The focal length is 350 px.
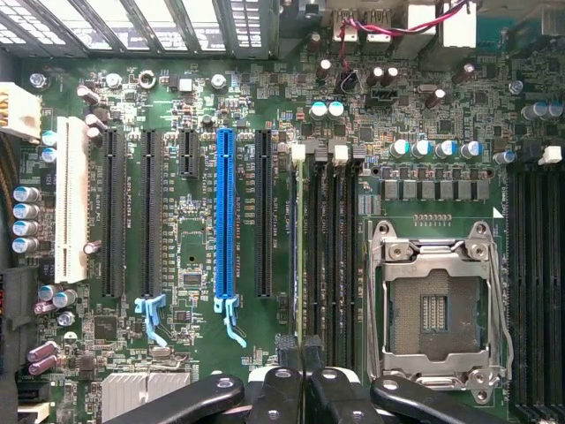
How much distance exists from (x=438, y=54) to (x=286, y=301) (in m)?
0.157

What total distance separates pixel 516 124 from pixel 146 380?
25.7cm

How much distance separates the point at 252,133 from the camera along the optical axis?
19.9cm

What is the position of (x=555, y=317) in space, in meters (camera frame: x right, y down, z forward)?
(0.158, 0.059, 0.199)

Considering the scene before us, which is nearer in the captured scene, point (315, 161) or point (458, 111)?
point (315, 161)

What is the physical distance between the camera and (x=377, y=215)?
19.9 centimetres

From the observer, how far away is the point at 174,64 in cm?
19.8

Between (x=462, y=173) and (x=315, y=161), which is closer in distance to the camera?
(x=315, y=161)

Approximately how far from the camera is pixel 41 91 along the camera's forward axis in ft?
0.641

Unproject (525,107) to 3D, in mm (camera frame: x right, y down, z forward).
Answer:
(144, -64, 202)

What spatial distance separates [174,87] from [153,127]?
0.026m

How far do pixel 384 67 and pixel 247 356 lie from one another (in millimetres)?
183

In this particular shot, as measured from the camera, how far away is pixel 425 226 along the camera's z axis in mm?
200

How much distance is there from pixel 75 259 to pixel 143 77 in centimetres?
10.7

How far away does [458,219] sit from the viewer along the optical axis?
0.200m

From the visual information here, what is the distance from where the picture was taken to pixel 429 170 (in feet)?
0.657

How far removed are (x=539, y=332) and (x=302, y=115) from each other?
185 mm

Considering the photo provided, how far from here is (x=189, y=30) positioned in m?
0.171

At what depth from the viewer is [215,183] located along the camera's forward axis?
19.7cm

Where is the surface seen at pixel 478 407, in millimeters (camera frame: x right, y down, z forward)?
(114, 111, 199)
